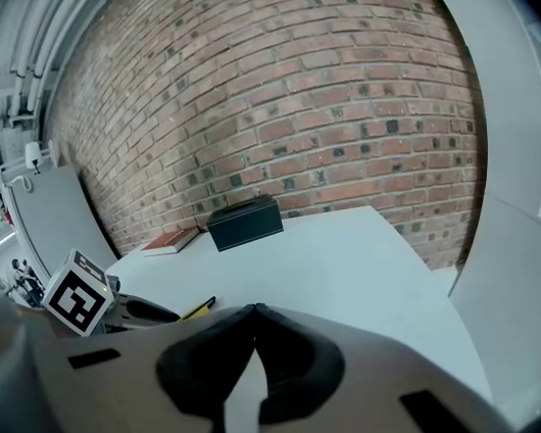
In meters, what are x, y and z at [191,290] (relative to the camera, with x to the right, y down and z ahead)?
(-0.174, 0.163, 0.294)

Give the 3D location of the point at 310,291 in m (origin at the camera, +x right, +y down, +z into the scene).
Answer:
(0.065, 0.118, 0.226)

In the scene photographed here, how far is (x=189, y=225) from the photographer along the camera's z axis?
639 millimetres

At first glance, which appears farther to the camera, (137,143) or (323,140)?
(137,143)

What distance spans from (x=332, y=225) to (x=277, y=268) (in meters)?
0.20

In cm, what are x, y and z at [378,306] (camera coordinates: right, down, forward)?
(14.5, 11.6, 16.4)

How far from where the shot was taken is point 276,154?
0.47m

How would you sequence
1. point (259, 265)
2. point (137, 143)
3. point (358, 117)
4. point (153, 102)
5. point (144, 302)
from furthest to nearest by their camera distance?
point (137, 143), point (153, 102), point (358, 117), point (259, 265), point (144, 302)

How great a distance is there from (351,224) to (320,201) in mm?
147

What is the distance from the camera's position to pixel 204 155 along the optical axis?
50.6cm

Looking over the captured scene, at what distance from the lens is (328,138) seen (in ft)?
1.39

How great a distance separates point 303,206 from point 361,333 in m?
0.47

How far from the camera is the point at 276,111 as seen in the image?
418mm

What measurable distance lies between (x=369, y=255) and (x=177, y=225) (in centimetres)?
73.9

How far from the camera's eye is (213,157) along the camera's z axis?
503mm

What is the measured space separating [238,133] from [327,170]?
0.990 feet

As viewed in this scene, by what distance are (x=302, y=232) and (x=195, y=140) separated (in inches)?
18.84

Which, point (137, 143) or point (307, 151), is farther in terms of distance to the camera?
point (137, 143)

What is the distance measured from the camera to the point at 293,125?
0.43 meters

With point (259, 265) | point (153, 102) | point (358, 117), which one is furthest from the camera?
point (153, 102)

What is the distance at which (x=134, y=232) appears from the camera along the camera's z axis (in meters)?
0.74

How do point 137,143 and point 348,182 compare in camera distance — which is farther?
point 137,143

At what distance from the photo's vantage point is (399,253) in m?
0.23
